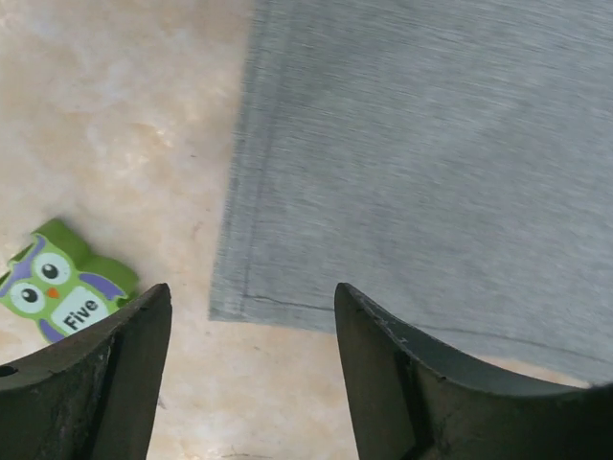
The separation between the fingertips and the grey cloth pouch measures twelve centimetres.
